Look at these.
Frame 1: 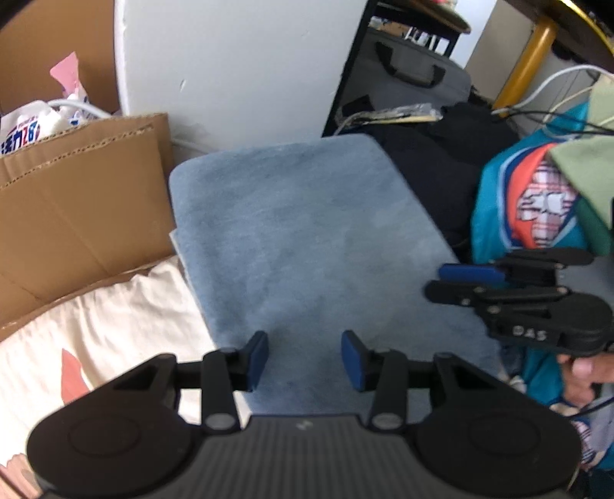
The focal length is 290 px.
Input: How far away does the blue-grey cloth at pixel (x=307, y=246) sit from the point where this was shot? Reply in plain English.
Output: By my estimate, the blue-grey cloth at pixel (x=307, y=246) is 0.213 m from the camera.
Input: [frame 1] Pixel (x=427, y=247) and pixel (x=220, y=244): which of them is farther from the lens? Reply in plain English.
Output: Of pixel (x=427, y=247) and pixel (x=220, y=244), the one sitting further away is pixel (x=427, y=247).
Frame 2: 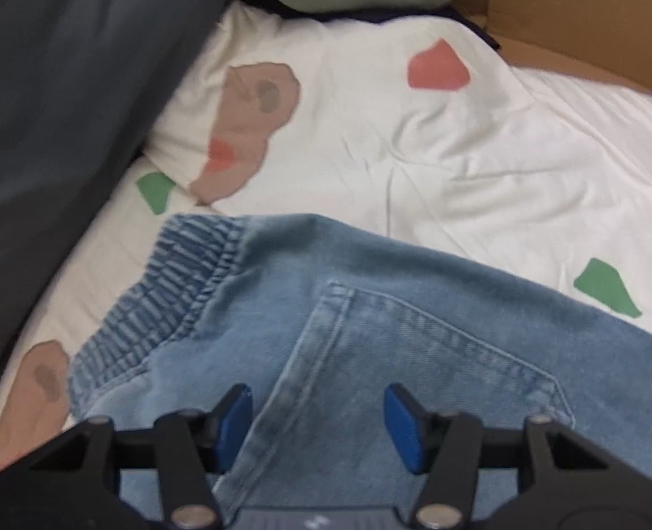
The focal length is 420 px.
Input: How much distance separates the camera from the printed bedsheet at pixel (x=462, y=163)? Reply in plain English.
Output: Measured from the camera, the printed bedsheet at pixel (x=462, y=163) is 0.313 m away.
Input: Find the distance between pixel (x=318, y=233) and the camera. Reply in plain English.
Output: From where the picture was taken, pixel (x=318, y=233) is about 0.226 m away.
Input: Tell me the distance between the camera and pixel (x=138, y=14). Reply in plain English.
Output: From the lens, pixel (x=138, y=14) is about 0.293 m away.
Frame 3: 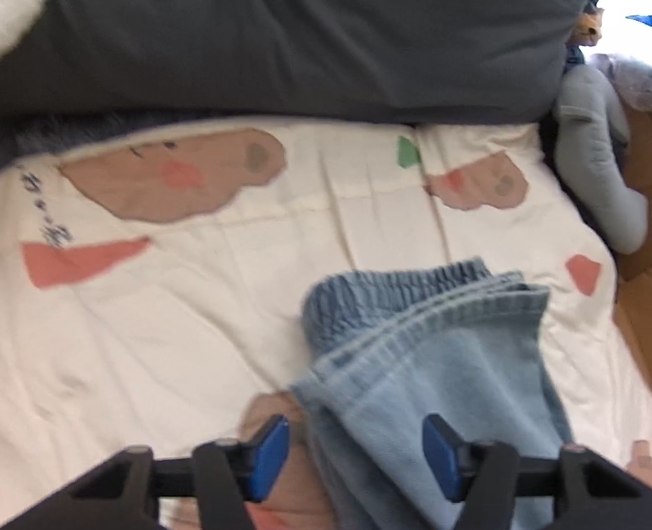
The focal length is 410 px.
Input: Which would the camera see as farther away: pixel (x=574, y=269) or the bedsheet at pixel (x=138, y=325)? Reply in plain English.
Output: In this photo, of pixel (x=574, y=269) and the bedsheet at pixel (x=138, y=325), the more distant one is pixel (x=574, y=269).
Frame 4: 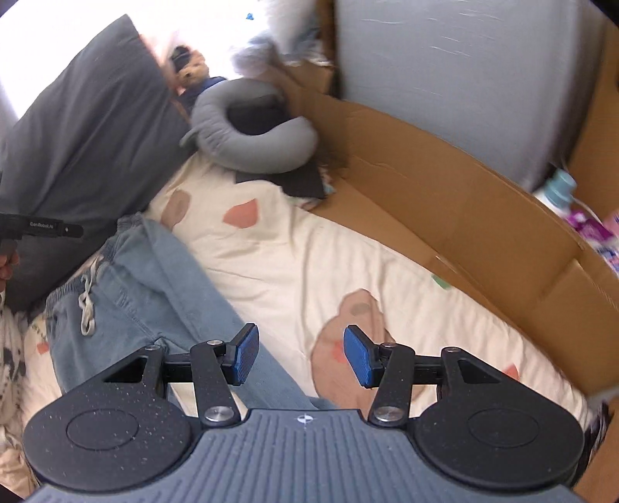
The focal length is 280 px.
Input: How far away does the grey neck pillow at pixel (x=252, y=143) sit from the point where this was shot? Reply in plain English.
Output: By my estimate, the grey neck pillow at pixel (x=252, y=143) is 0.564 m from the camera.
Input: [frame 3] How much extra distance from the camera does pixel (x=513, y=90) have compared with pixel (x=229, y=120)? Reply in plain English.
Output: With pixel (x=229, y=120) set to zero depth, pixel (x=513, y=90) sits at 0.060 m.
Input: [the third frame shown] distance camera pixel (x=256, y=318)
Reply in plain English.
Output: The range from the camera to pixel (x=256, y=318) is 0.290 m.
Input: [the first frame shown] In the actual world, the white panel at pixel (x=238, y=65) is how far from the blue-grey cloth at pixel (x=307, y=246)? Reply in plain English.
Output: Taking depth into account, the white panel at pixel (x=238, y=65) and the blue-grey cloth at pixel (x=307, y=246) are 0.210 m apart.
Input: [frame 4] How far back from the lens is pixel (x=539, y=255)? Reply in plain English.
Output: The range from the camera to pixel (x=539, y=255) is 0.325 m.
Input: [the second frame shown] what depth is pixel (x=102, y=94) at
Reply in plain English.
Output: The distance between the lens and pixel (x=102, y=94) is 0.300 m.
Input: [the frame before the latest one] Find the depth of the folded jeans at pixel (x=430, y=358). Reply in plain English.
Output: The depth of the folded jeans at pixel (x=430, y=358) is 0.261 m.
